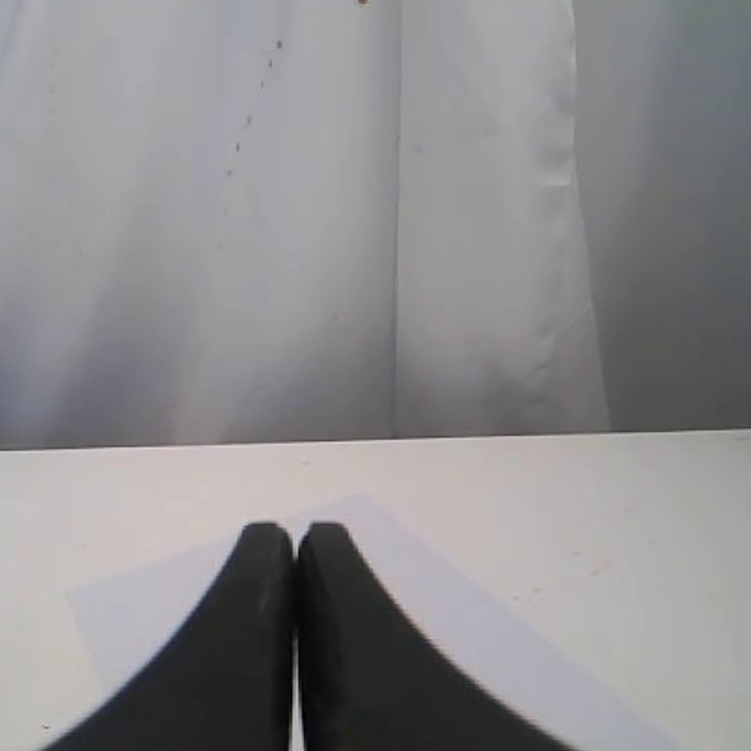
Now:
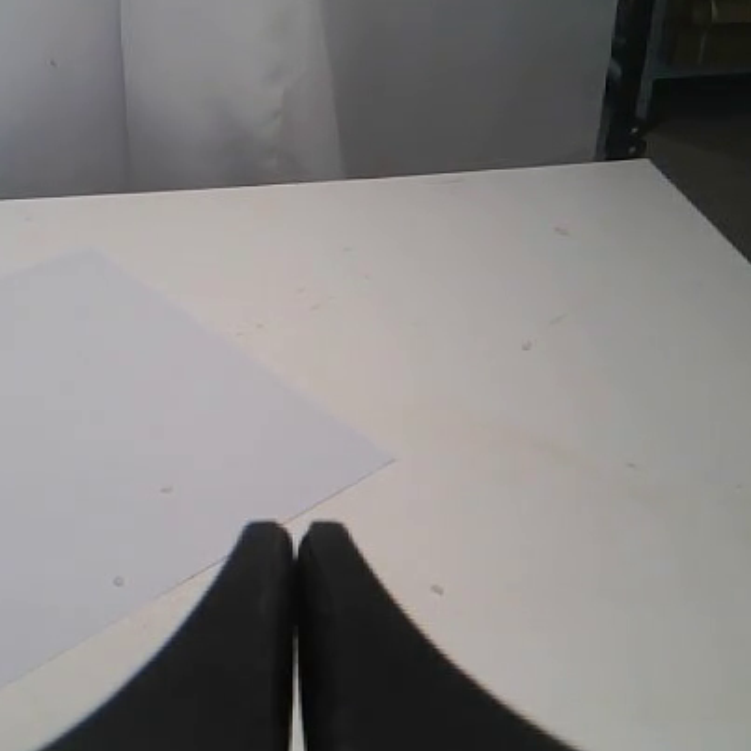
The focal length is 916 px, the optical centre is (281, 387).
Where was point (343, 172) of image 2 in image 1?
[609, 424]
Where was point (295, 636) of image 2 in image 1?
on the gripper
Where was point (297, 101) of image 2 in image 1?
[564, 354]
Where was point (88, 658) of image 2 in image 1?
out of view
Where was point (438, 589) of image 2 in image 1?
out of view
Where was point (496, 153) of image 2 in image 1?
out of view
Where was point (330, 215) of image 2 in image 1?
[604, 471]
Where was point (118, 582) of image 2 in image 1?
out of view
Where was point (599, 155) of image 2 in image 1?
out of view
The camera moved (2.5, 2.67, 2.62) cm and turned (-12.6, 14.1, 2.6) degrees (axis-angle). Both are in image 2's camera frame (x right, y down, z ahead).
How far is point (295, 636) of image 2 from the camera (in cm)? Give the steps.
Same point in image 1: it moves with the camera, so can't triangulate
Depth by eye ≈ 10.3 cm
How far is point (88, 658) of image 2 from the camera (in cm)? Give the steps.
Same point in image 1: out of view, so can't triangulate
Depth by eye ≈ 32.5 cm
